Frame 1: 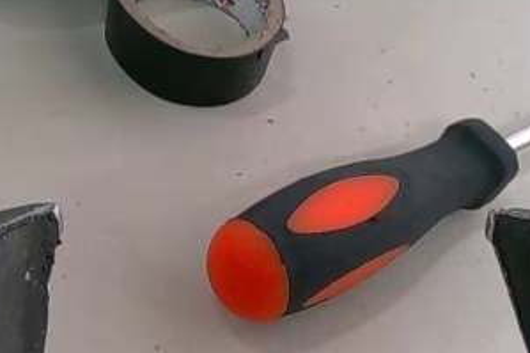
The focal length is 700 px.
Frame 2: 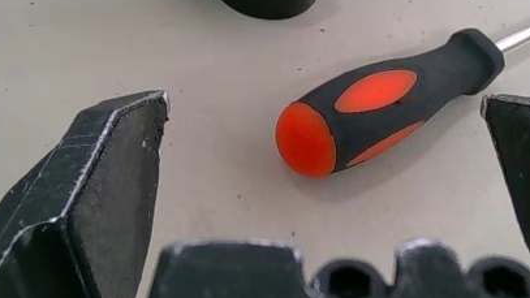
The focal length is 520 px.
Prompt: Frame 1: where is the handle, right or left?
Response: Right.

